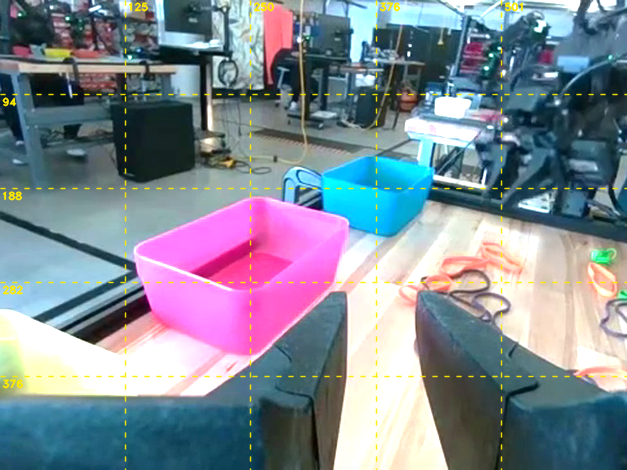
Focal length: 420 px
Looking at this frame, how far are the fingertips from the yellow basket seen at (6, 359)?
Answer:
10.4 inches
